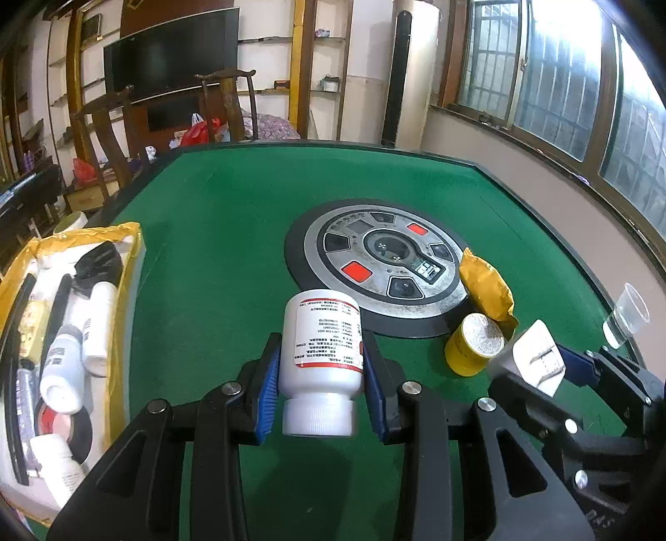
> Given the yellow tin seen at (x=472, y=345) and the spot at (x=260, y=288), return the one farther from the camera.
The spot at (x=260, y=288).
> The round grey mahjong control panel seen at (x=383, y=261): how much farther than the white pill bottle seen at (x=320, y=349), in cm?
Approximately 14.9 cm.
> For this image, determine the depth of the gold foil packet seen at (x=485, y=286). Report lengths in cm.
Approximately 17.1 cm.
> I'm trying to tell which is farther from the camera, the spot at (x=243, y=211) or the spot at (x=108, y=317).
The spot at (x=243, y=211).
